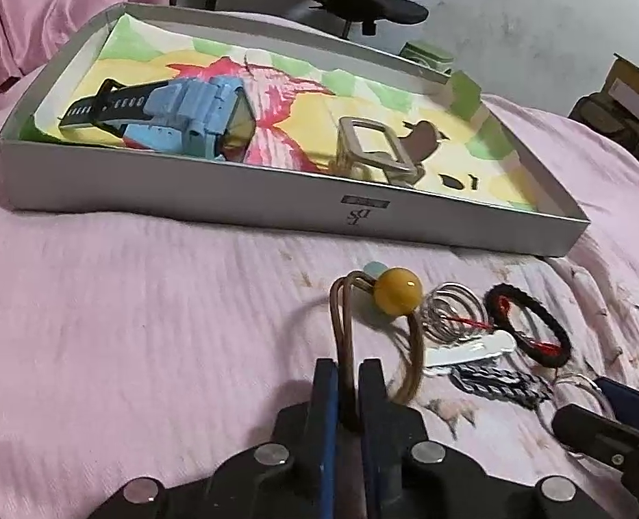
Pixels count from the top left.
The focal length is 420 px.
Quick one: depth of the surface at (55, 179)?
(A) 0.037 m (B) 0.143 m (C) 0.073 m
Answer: (B) 0.143 m
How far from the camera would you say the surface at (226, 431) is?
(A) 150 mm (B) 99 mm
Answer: (B) 99 mm
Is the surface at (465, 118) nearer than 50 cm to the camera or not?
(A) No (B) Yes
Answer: (B) Yes
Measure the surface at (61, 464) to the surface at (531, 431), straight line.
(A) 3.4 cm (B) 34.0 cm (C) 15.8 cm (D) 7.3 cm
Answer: (C) 15.8 cm
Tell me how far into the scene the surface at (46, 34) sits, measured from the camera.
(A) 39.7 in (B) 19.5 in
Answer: (B) 19.5 in
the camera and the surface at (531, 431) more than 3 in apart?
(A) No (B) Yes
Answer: (B) Yes
